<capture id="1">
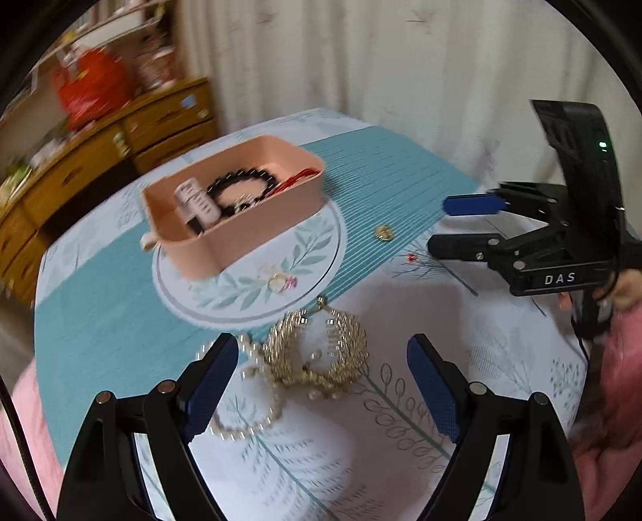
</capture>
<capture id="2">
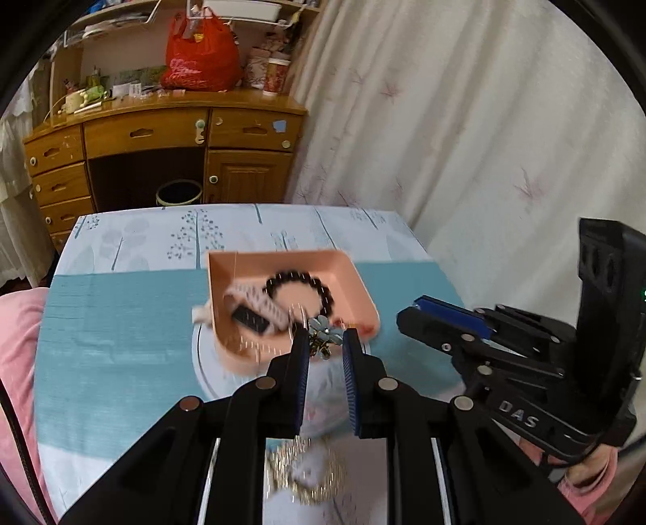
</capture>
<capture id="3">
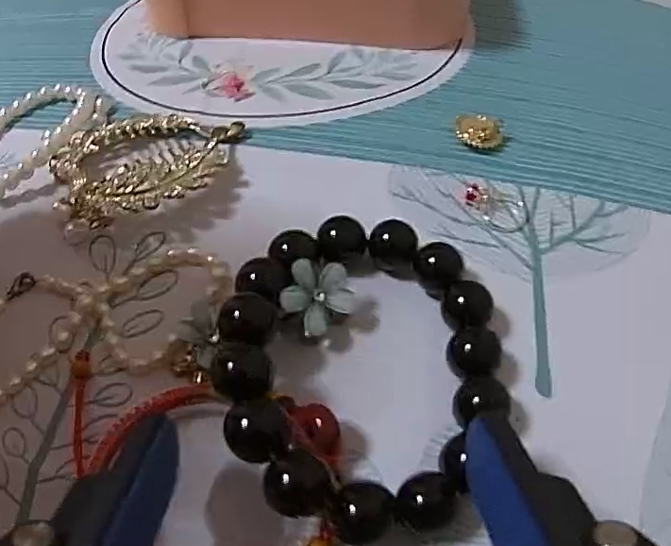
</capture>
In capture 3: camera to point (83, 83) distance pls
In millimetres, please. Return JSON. {"estimate_mm": 252}
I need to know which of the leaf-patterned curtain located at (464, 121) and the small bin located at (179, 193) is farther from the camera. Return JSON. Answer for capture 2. {"estimate": "small bin"}
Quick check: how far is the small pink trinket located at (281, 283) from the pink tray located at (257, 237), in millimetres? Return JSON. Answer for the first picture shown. {"estimate_mm": 49}
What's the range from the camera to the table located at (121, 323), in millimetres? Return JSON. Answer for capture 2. {"estimate_mm": 210}
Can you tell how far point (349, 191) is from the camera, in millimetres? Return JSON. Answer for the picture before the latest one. {"estimate_mm": 705}
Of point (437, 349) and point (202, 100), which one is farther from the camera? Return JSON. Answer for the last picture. {"estimate": "point (202, 100)"}
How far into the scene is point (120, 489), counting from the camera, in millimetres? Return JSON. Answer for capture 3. {"estimate_mm": 85}
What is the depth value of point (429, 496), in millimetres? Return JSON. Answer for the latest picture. {"estimate_mm": 120}
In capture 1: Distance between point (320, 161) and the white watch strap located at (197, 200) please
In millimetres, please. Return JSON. {"estimate_mm": 126}
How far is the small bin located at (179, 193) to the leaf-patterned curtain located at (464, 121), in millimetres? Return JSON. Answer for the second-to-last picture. {"estimate_mm": 1189}
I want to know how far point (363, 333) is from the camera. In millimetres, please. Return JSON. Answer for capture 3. {"estimate_mm": 164}
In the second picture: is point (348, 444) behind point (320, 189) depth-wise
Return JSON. {"estimate": false}
